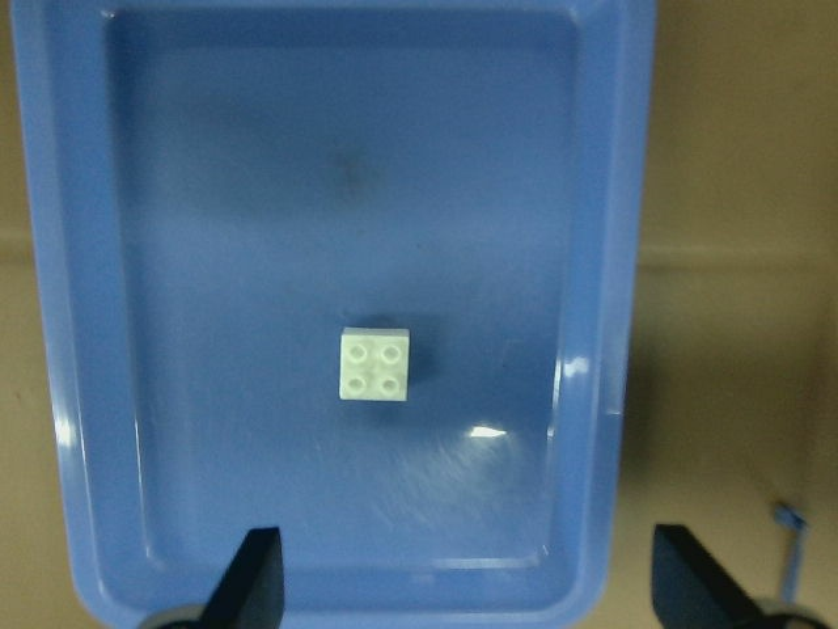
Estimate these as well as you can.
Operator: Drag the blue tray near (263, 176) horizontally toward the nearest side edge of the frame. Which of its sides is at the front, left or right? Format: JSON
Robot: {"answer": "left"}
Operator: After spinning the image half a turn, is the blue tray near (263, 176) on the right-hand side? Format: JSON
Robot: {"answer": "yes"}
